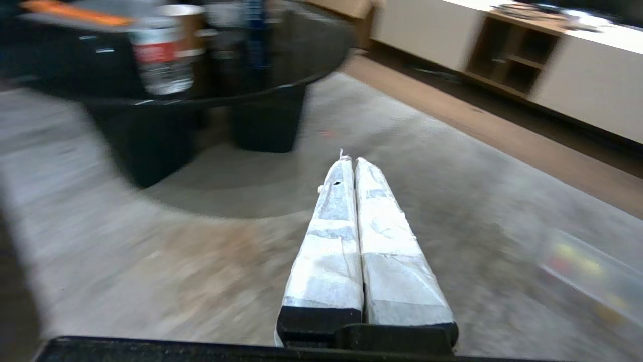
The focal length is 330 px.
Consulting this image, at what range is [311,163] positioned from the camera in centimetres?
118.0

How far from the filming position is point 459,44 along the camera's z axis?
1.684 metres

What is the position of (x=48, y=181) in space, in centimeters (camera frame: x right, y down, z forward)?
(-85.4, -1.5, 101.3)

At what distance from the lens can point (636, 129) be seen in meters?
1.301

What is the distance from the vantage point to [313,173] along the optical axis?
113.9 centimetres

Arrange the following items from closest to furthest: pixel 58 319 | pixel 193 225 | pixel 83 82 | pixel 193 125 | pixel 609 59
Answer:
pixel 83 82, pixel 58 319, pixel 193 225, pixel 193 125, pixel 609 59

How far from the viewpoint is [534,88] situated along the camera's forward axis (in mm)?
1500

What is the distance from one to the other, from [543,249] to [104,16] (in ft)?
4.719

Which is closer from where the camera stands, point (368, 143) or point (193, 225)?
point (193, 225)

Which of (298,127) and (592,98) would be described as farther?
(592,98)

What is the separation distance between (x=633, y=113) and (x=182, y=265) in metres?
1.735

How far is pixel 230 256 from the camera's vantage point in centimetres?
86.6

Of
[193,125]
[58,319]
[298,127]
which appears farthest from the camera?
[298,127]

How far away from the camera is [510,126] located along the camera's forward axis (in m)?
1.505

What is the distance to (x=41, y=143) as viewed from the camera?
3.741ft

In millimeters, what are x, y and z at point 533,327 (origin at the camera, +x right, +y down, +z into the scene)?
(519, 344, 787)

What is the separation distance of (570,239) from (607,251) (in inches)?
5.97

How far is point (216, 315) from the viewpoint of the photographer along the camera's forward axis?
74.6 centimetres

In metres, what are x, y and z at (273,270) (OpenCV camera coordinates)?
(-0.125, 0.220, 0.843)

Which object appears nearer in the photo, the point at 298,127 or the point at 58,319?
the point at 58,319

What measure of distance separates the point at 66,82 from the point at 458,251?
1025 millimetres

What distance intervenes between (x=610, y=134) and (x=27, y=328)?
2138 mm

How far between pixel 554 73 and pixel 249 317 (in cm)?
157.4
